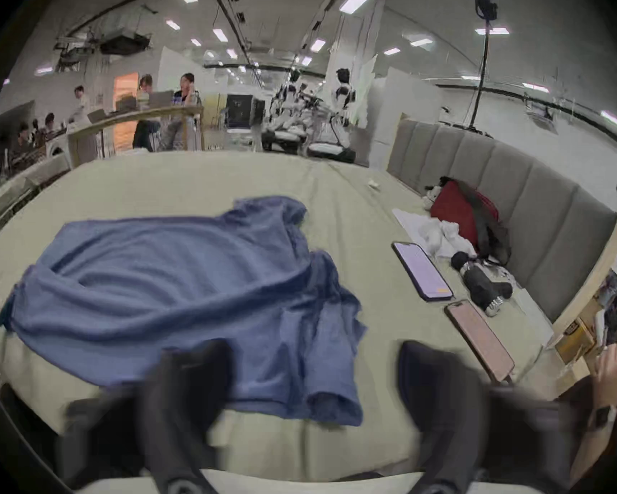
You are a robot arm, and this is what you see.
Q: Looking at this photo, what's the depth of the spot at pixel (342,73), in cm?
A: 217.6 centimeters
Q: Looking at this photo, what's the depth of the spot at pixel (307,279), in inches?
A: 9.6 inches
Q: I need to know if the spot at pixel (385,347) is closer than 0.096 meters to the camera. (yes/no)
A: no
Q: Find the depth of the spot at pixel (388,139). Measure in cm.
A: 267.5 centimeters
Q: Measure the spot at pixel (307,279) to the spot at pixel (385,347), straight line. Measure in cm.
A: 12.9 centimeters
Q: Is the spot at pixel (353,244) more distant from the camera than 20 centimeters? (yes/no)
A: yes
